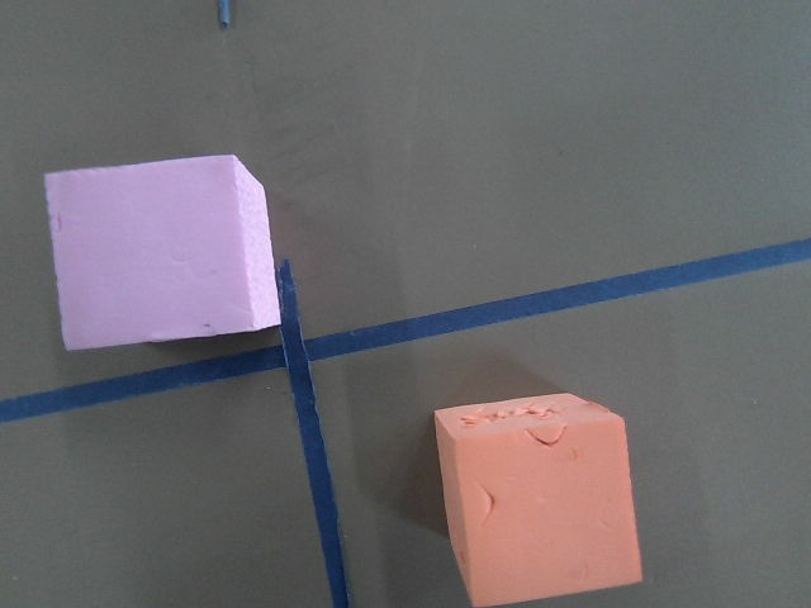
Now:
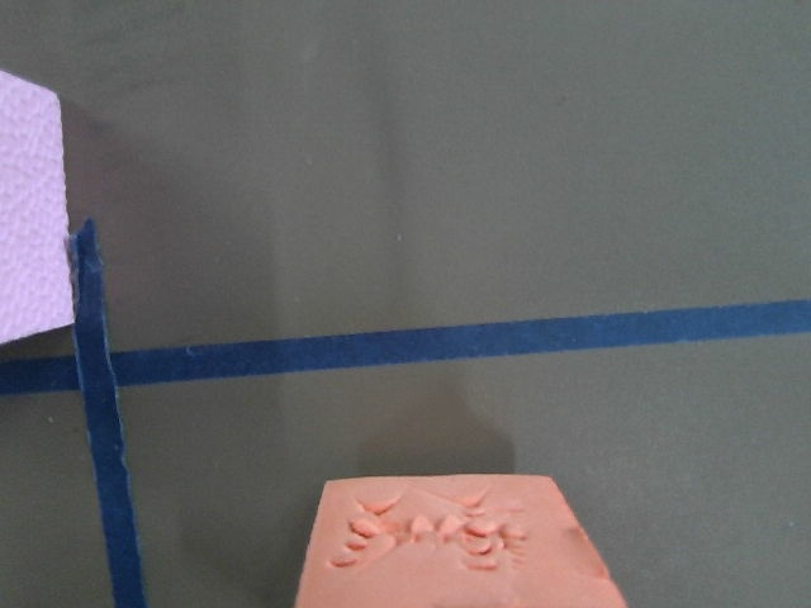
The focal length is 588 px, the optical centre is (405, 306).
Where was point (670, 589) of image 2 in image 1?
[685, 447]
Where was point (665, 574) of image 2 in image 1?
[679, 435]
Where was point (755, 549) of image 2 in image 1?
[742, 409]
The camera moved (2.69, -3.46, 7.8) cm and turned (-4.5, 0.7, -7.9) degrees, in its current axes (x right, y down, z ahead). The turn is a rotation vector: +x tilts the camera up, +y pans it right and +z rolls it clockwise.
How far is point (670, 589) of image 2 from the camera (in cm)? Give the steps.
In image 1: (685, 447)
Lens distortion: small
Corrected for the turn = (685, 447) rotated by (4.5, -0.7, 7.9) degrees = (653, 434)
Parallax in y = 434 - 589 = -155 px
Pixels from centre = 434 - 306 = 128 px
Depth = (focal length * move down - pixels from centre * move ahead) / parallax = (588 * (-3.46) - 128 * 7.8) / (-155) = (-2034.48 - 998.4) / (-155) = -3032.88 / (-155) = 19.6 cm
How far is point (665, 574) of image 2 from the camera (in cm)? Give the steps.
In image 1: (679, 435)
Lens distortion: small
Corrected for the turn = (679, 435) rotated by (4.5, -0.7, 7.9) degrees = (649, 422)
Parallax in y = 422 - 574 = -152 px
Pixels from centre = 422 - 306 = 116 px
Depth = (focal length * move down - pixels from centre * move ahead) / parallax = (588 * (-3.46) - 116 * 7.8) / (-152) = (-2034.48 - 904.8) / (-152) = -2939.28 / (-152) = 19.3 cm
